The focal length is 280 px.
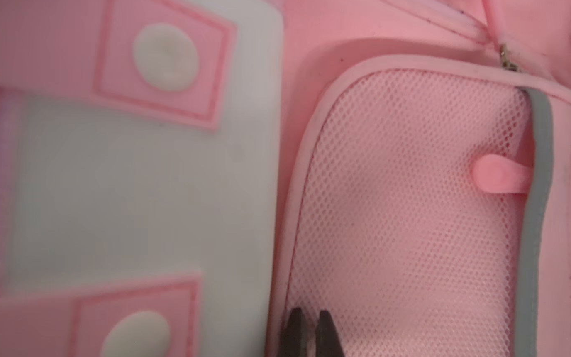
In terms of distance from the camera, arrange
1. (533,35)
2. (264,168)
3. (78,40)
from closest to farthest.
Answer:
(78,40) < (264,168) < (533,35)

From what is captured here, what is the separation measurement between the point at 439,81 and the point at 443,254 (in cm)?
5.8

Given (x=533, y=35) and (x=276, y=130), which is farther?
(x=533, y=35)

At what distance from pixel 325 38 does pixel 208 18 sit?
42mm

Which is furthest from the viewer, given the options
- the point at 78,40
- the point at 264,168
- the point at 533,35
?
the point at 533,35

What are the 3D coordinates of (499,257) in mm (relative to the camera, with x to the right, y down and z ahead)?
(80, 28, 98)

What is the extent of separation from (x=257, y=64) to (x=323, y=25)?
3.2 cm

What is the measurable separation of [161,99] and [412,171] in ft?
0.261

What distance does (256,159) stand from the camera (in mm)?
79

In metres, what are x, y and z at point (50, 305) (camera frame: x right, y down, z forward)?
(-0.045, 0.023, 0.059)

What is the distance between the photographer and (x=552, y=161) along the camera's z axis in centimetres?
9.7

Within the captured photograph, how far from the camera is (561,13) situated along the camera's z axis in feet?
0.352

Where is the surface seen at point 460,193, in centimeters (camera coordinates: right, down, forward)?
(6.5, 0.5, 9.7)

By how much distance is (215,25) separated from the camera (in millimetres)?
68

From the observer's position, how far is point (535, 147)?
0.097 meters

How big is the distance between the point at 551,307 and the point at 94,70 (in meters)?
0.160

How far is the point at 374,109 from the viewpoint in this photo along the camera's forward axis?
0.301 feet

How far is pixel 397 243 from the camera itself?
93mm

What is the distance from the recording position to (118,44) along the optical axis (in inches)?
2.32

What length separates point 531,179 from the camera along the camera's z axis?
0.098m

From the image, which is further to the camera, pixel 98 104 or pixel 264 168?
pixel 264 168

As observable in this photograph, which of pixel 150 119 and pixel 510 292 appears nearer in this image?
pixel 150 119

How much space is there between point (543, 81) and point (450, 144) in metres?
0.048
